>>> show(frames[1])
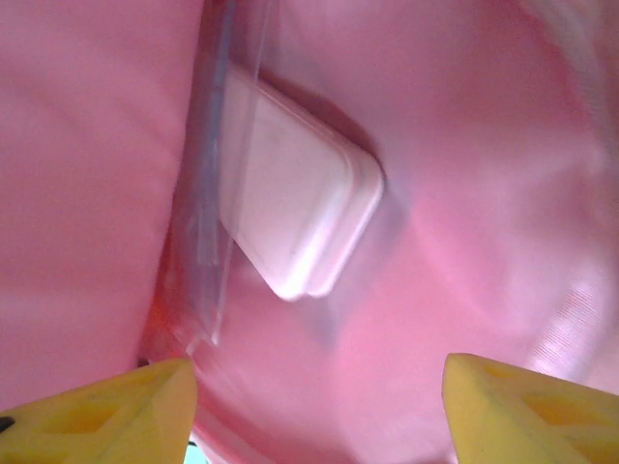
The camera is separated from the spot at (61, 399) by 2.8 inches.
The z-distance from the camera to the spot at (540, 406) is 2.7 inches.
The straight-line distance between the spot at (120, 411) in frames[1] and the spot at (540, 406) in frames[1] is 3.0 inches.
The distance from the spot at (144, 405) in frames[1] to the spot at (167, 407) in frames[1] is 0.4 inches.
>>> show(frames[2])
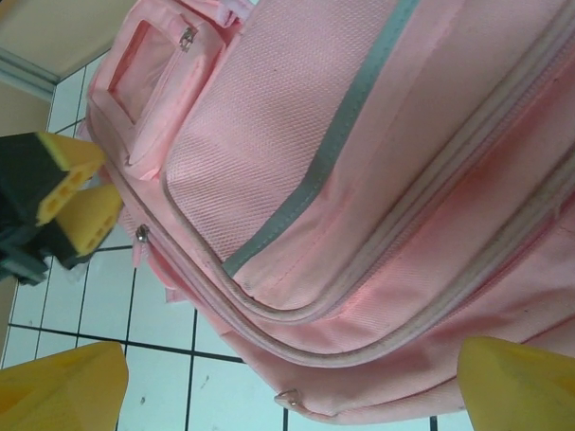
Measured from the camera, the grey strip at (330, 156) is 6.3 inches away.
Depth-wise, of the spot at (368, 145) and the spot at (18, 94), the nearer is the spot at (368, 145).
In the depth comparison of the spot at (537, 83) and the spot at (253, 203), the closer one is the spot at (537, 83).
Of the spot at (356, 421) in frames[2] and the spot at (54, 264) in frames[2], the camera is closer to the spot at (356, 421) in frames[2].
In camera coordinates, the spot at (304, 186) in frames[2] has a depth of 6.5 inches.
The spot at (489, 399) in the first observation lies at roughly 2.7 inches from the camera.
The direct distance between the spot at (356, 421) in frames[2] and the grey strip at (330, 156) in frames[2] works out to 4.8 inches.
